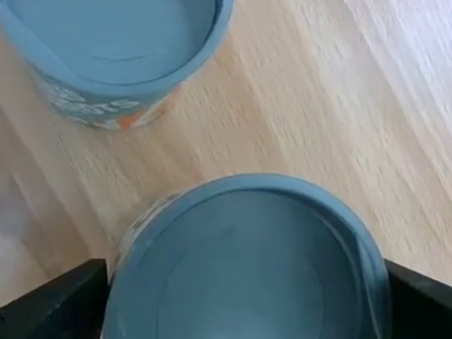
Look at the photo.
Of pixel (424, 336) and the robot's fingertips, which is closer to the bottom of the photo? pixel (424, 336)
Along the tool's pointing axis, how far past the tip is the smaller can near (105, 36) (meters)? 0.020 meters
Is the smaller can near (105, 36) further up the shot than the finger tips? yes
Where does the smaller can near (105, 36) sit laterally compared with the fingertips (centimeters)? left: 3.7 centimeters
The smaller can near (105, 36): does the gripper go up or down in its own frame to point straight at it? up
